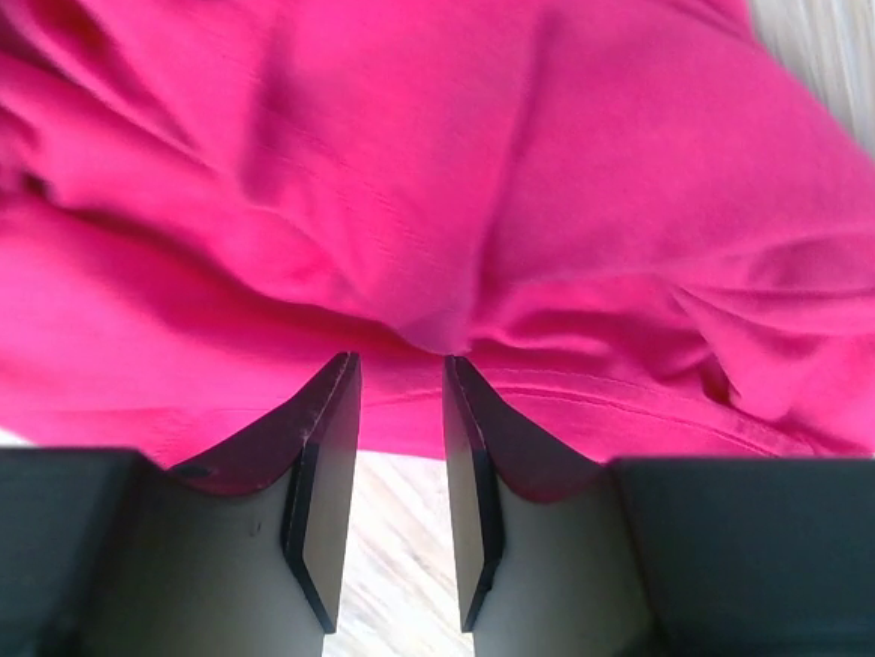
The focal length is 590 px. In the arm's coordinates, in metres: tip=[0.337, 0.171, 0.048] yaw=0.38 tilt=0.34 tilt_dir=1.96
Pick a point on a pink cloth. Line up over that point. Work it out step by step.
Pink cloth: pixel (227, 160)
Going straight down, the gripper lands at: (398, 340)
Error right in the image ≈ -0.036 m
Error up in the image ≈ 0.053 m
Image right, in the arm's axes = (cos(yaw), sin(yaw)) = (cos(0.38), sin(0.38)) = (0.929, 0.371)
Image up, in the arm's axes = (-sin(yaw), cos(yaw)) = (-0.371, 0.929)
Move = error right * image right + error up * image up = -0.036 * (0.929, 0.371) + 0.053 * (-0.371, 0.929) = (-0.053, 0.036) m
Target = tip + move = (0.337, 0.171) + (-0.053, 0.036) = (0.284, 0.207) m
Distance to move = sqrt((-0.053)^2 + 0.036^2) = 0.064 m
Lined up to begin with (within 0.02 m)? 0.064 >= 0.02, so no
